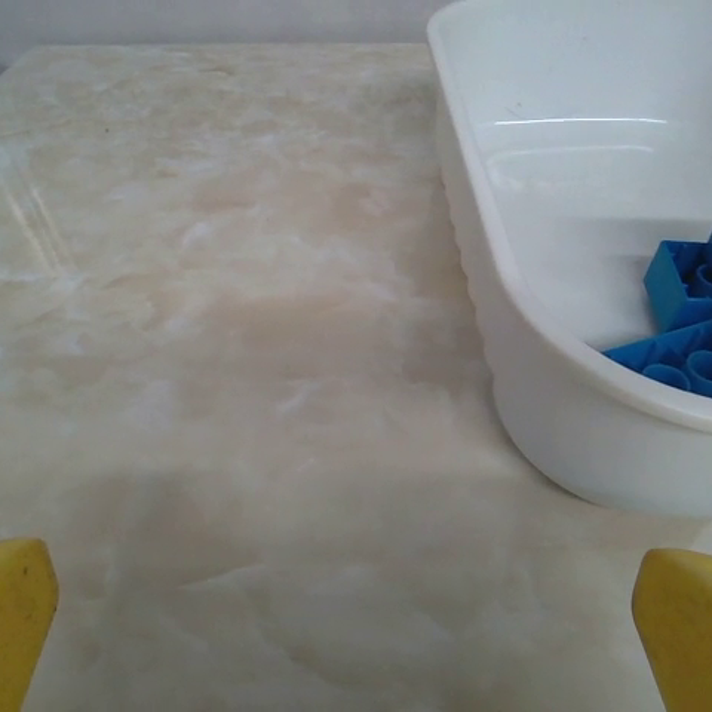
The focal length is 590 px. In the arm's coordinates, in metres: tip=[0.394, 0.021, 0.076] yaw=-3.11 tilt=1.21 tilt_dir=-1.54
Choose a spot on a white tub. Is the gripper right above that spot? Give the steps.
White tub: pixel (602, 122)
Where the gripper would land: (344, 684)
Error right in the picture: about 0.132 m
Error up in the picture: about 0.252 m
Picture right, in the arm's axes = (cos(yaw), sin(yaw)) = (cos(-3.11), sin(-3.11)) = (-1.000, -0.032)
Picture up, in the arm's axes = (-sin(yaw), cos(yaw)) = (0.032, -1.000)
Move = error right * picture right + error up * picture up = 0.132 * (-1.000, -0.032) + 0.252 * (0.032, -1.000) = (-0.124, -0.256) m
Goal = tip + move = (0.394, 0.021) + (-0.124, -0.256) = (0.270, -0.235) m
Length of the move = sqrt((-0.124)^2 + (-0.256)^2) = 0.284 m
Lined up (within 0.02 m)? 0.284 >= 0.02, so no
